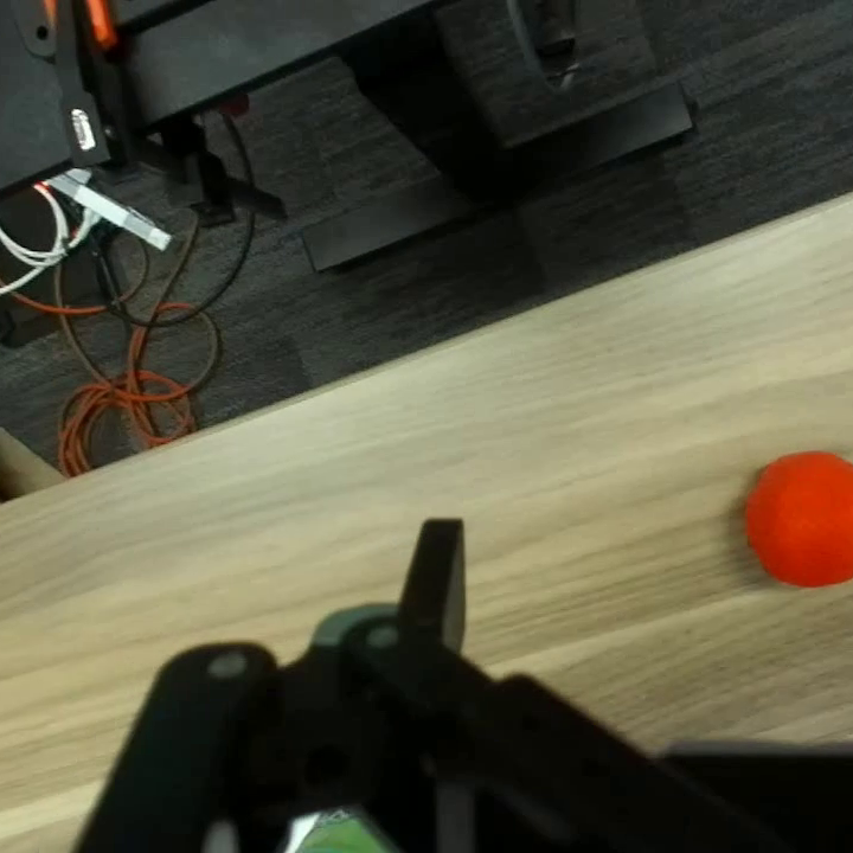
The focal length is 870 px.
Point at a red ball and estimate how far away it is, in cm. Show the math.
Position in the image: (813, 505)
Edges: (813, 451), (813, 585)
Span in the image = 585 - 451 = 134 px
Real span ≈ 4.4 cm
Depth = focal length × real span / span in the image = 870 × 4.4 / 134 = 28.6 cm
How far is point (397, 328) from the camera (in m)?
1.425
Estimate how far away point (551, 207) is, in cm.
137.4
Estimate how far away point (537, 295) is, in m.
1.392
